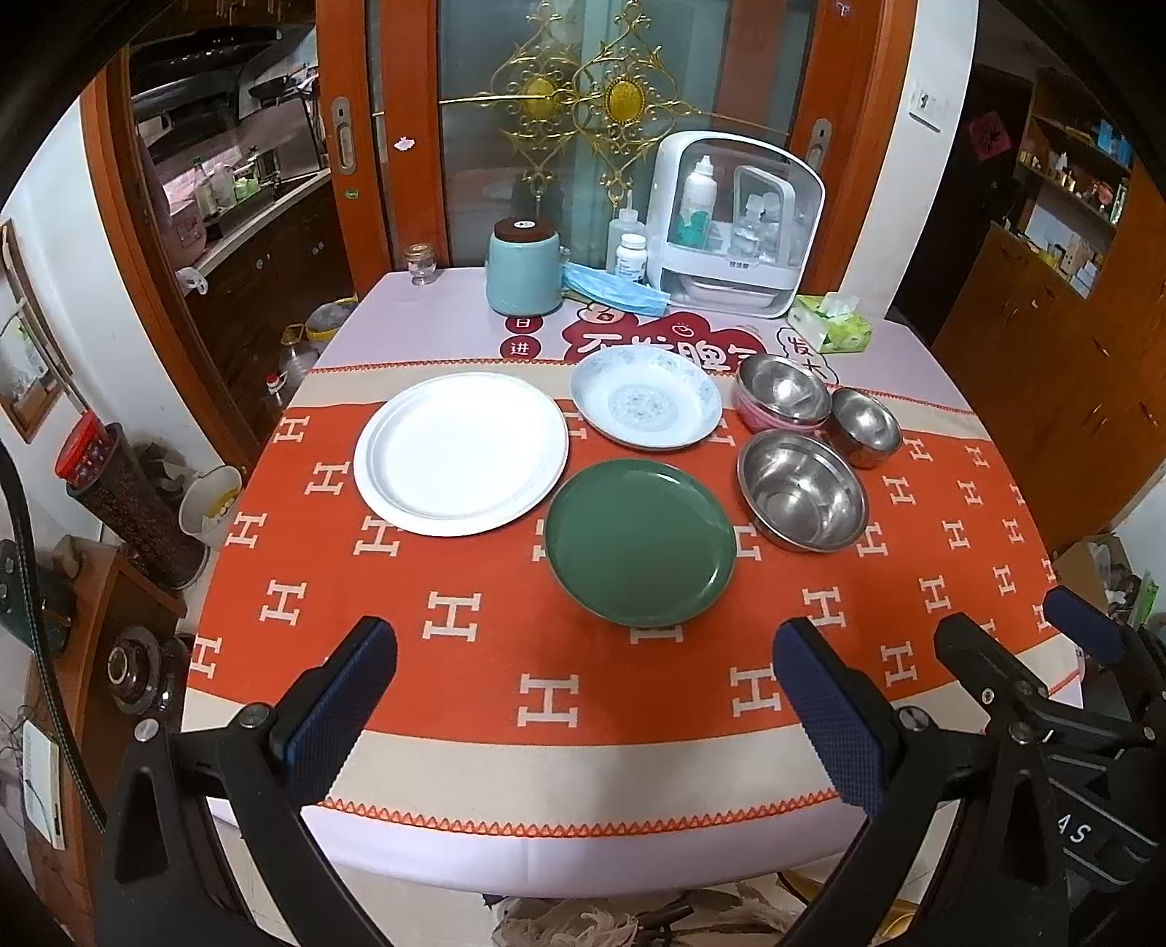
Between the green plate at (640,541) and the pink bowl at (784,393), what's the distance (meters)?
0.274

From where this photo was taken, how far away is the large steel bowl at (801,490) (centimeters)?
45.6

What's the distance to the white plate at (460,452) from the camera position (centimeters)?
46.4

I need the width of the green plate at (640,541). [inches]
7.0

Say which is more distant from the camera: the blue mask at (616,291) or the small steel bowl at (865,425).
blue mask

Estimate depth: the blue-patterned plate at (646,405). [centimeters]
52.1

